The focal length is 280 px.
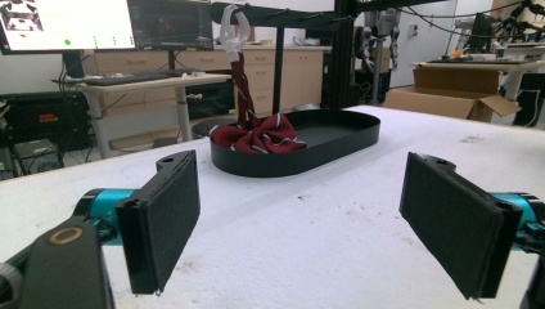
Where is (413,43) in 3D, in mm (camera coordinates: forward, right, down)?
(4100, 2078, -1647)

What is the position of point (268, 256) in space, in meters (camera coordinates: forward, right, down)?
(0.199, -0.003, 0.073)

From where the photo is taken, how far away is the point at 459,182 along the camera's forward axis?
7.5 centimetres

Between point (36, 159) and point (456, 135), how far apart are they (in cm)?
165.3

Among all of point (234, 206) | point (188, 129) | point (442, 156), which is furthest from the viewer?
point (188, 129)

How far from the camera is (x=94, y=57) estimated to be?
2.120 metres

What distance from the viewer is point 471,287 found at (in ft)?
0.226

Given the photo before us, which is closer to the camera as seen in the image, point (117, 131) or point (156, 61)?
point (117, 131)

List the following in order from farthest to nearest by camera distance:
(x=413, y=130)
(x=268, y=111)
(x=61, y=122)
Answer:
1. (x=268, y=111)
2. (x=61, y=122)
3. (x=413, y=130)

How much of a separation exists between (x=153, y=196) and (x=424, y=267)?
0.189 meters

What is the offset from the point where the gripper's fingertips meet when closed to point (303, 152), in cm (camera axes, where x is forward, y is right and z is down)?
(21.5, 2.7, -1.0)

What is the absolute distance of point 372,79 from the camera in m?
3.818

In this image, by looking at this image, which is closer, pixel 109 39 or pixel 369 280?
pixel 369 280

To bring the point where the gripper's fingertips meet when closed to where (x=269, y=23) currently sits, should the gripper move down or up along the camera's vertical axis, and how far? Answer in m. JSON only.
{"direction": "up", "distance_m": 0.191}

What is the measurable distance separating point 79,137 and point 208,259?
105.80 inches

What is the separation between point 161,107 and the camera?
6.290 ft

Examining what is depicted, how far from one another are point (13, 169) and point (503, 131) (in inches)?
64.09

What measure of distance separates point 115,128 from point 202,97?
1.225 m

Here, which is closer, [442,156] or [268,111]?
[442,156]

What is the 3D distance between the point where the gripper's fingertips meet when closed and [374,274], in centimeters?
11.4

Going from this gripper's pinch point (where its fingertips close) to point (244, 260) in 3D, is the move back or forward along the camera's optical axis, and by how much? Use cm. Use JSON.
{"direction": "forward", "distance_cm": 8.2}

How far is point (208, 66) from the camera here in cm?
267.4

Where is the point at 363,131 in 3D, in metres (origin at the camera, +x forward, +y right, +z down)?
(0.402, 0.130, -0.033)

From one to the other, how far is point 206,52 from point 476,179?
265.2 centimetres

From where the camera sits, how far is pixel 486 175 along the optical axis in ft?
1.062

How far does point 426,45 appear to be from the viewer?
4.052 meters

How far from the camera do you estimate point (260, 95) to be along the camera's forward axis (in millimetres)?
3209
